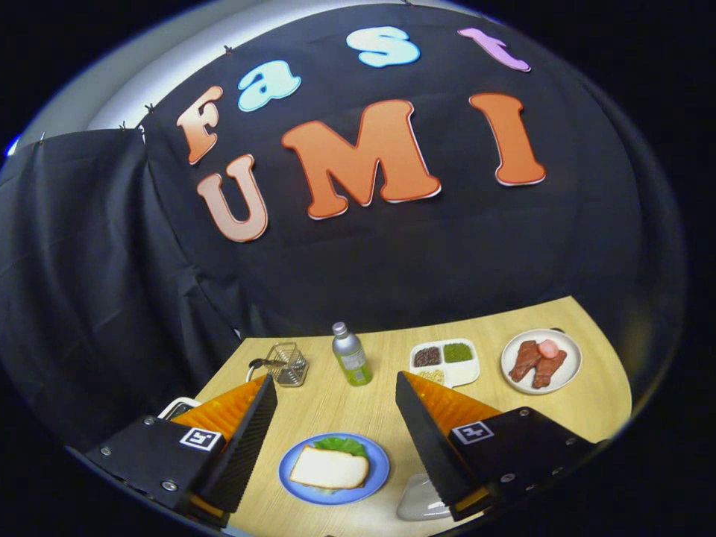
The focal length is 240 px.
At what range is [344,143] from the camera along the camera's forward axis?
0.524 metres

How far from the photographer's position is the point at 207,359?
88.5 centimetres

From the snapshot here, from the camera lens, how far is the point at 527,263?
1.772 feet

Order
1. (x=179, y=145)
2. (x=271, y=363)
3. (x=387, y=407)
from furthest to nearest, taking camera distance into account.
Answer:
(x=179, y=145)
(x=271, y=363)
(x=387, y=407)

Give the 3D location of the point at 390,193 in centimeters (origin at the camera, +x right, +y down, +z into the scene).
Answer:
(8.0, -20.6, 56.0)

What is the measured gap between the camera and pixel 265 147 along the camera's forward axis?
584 mm

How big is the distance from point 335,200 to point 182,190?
68.4 cm

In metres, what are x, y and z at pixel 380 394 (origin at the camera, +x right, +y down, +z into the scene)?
(0.055, 0.318, 0.472)

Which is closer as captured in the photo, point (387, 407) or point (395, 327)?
point (387, 407)

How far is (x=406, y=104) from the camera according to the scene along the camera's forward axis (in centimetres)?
43.4

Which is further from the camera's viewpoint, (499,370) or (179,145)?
(179,145)

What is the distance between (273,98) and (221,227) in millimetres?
557

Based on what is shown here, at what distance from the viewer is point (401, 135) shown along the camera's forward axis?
0.478 m

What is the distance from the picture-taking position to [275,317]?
3.099 ft

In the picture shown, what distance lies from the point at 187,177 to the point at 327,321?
33.39 inches

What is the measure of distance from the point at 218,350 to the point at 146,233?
28.41 inches

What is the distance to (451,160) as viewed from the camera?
1.574ft

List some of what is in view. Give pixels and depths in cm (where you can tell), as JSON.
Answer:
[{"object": "white plate", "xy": [567, 359]}, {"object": "leafy greens", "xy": [341, 446], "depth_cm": 33.0}, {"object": "bottle", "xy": [350, 353], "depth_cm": 48.0}, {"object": "small wire basket", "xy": [287, 363]}, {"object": "table", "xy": [550, 418]}]
